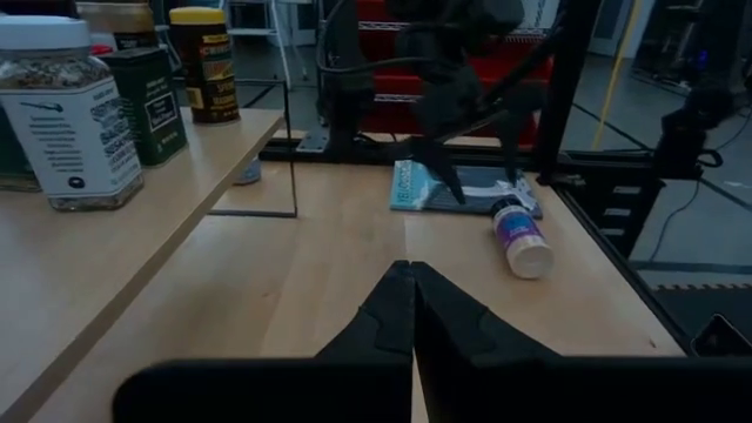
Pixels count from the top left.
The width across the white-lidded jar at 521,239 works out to 4.3 cm.
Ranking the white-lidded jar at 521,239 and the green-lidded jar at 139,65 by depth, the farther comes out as the white-lidded jar.
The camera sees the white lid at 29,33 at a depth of 18.8 cm.
